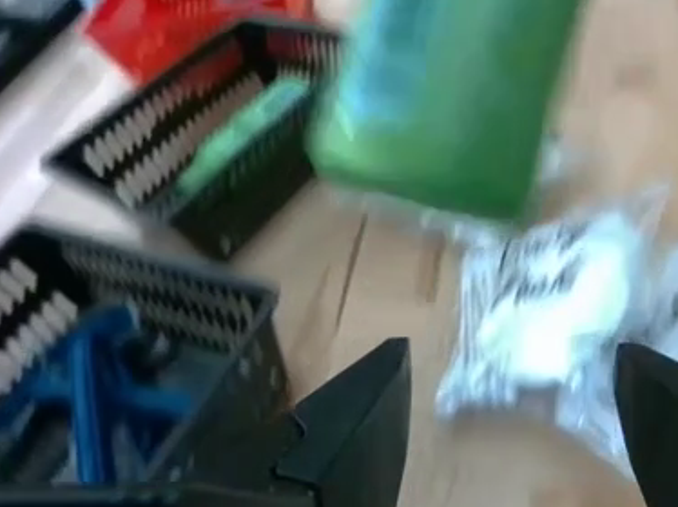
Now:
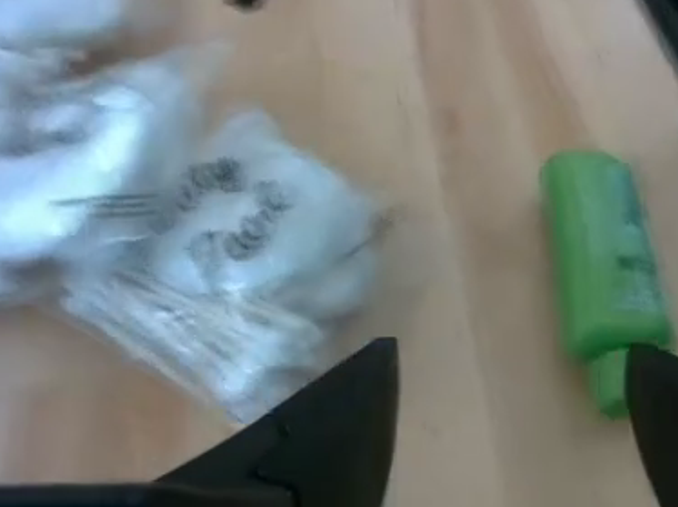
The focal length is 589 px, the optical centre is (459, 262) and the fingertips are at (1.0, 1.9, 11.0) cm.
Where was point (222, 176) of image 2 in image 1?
out of view
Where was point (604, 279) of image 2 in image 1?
out of view
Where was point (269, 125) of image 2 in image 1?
out of view
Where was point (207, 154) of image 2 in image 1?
[664, 287]
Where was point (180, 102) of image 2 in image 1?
[641, 242]
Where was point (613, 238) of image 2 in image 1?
out of view
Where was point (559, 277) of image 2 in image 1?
out of view
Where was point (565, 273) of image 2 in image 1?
out of view
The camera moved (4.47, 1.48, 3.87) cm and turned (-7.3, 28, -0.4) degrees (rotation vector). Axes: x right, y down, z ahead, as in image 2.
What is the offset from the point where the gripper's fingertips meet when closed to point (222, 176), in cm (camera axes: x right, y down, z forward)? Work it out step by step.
In image 1: out of view, so can't triangulate
Depth by eye ≈ 17.8 cm
Right of the camera = (x − centre x) × depth / focal length = (222 − 459) × 17.8 / 589 = -7.2 cm
Down from the camera = (y − centre y) × depth / focal length = (176 − 262) × 17.8 / 589 = -2.6 cm
From the fingertips = (right, down, depth) − fingertips = (-7.2, -2.6, 17.8) − (1.0, 1.9, 11.0) = (-8.2, -4.5, 6.8) cm
Would the fingertips close on that exact spot? no
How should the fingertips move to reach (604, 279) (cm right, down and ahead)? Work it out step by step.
In image 1: out of view, so can't triangulate
Depth by eye ≈ 19.1 cm
Right of the camera = (x − centre x) × depth / focal length = (604 − 459) × 19.1 / 589 = 4.7 cm
Down from the camera = (y − centre y) × depth / focal length = (279 − 262) × 19.1 / 589 = 0.6 cm
From the fingertips = (right, down, depth) − fingertips = (4.7, 0.6, 19.1) − (1.0, 1.9, 11.0) = (3.7, -1.3, 8.1) cm
Would the fingertips close on that exact spot? no
